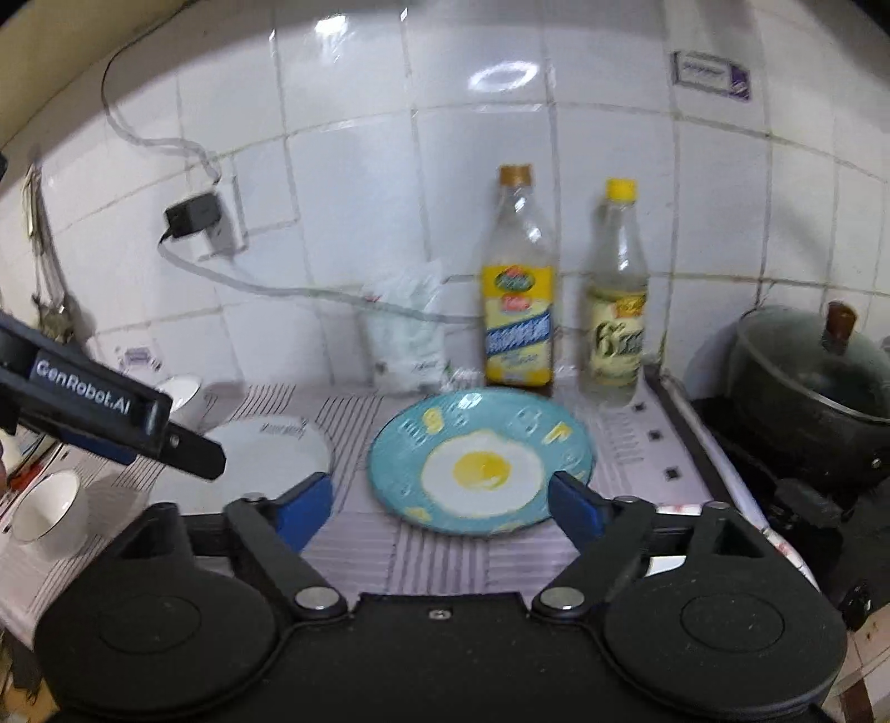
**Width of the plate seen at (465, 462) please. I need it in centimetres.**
19.8 centimetres

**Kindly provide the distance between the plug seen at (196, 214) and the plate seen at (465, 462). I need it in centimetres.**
40.4 centimetres

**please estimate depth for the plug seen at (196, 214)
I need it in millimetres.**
380 millimetres

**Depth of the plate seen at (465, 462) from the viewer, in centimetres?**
38.4 centimetres

